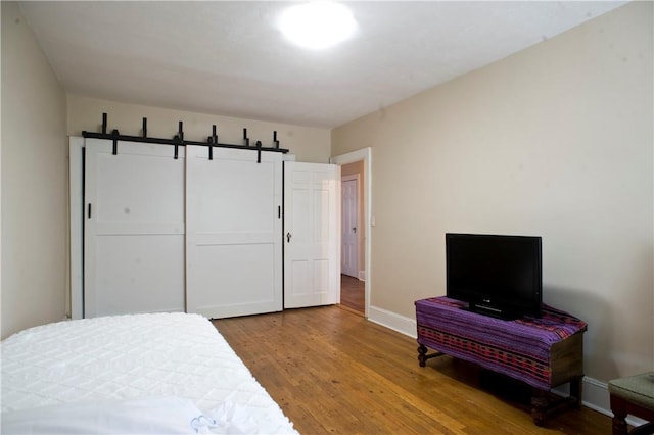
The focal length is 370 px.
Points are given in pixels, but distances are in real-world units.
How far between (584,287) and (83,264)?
4538 mm

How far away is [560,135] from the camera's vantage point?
254 cm

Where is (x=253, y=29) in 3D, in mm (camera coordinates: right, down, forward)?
(-489, -1261, 2453)

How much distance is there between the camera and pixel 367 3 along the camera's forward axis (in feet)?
7.02

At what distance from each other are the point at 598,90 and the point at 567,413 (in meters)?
2.05

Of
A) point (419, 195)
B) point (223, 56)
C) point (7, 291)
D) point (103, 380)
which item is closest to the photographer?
point (103, 380)

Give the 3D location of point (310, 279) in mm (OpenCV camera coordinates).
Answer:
(-231, 848, 5031)

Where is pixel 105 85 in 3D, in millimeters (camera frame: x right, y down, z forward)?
(-2142, -1281, 3551)

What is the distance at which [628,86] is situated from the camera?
86.4 inches

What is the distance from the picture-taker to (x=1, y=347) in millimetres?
1766

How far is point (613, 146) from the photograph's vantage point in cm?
226

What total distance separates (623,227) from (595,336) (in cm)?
73

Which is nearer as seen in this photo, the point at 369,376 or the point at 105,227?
the point at 369,376

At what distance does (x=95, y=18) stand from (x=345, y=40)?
1632 mm

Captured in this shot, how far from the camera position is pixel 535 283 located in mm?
2373

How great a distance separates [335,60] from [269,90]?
3.22 feet

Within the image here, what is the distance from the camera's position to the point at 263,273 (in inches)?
187

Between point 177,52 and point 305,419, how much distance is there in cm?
275

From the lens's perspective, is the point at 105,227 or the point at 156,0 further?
the point at 105,227

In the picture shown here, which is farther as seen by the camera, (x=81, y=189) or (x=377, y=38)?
(x=81, y=189)

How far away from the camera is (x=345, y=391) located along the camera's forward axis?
8.42 ft

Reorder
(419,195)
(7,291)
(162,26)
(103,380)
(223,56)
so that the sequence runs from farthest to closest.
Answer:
(419,195) > (223,56) > (162,26) > (7,291) > (103,380)

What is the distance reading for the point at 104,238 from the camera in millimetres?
3990
